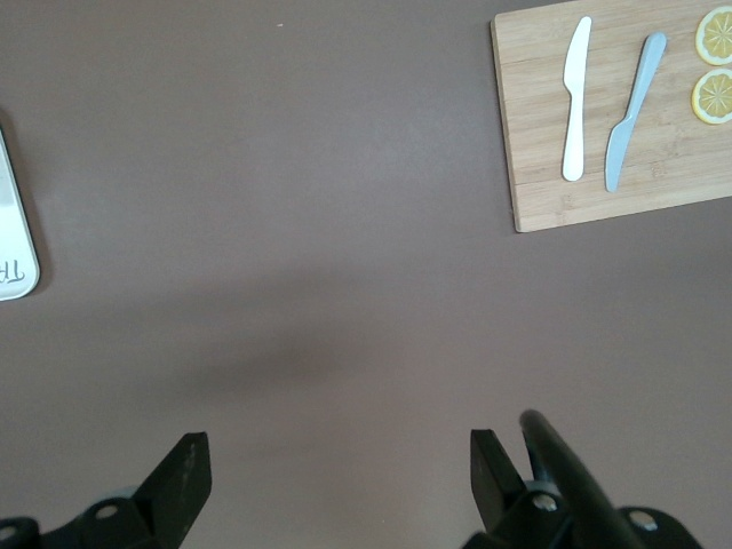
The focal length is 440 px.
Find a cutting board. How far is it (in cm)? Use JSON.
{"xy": [677, 165], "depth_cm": 50.0}
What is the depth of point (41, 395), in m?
0.527
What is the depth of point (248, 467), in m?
0.550
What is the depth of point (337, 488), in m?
0.559
